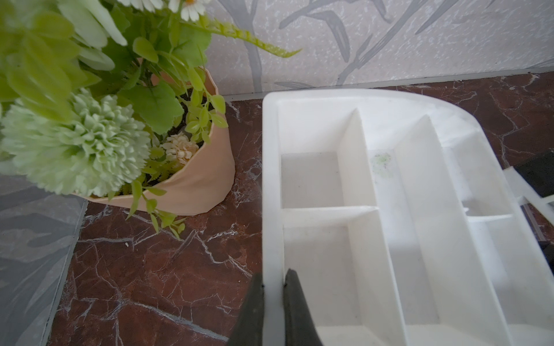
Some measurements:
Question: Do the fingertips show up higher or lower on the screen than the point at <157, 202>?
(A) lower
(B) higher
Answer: A

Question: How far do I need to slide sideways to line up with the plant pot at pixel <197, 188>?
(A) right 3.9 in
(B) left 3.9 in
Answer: B

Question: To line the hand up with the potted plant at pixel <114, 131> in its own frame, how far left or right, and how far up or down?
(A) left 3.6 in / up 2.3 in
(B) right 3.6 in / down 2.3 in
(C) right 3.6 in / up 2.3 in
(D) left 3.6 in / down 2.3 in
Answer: A

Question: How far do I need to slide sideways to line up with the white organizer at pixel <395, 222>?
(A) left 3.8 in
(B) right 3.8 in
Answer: B

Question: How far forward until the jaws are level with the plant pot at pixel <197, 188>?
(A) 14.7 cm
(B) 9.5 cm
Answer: A

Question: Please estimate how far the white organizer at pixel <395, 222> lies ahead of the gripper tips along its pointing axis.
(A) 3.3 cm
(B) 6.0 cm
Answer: B

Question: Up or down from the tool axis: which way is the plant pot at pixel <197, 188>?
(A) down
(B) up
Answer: A

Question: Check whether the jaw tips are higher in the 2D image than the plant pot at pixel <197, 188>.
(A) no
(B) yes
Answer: A

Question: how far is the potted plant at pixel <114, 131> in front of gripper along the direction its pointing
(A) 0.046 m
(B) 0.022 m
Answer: A

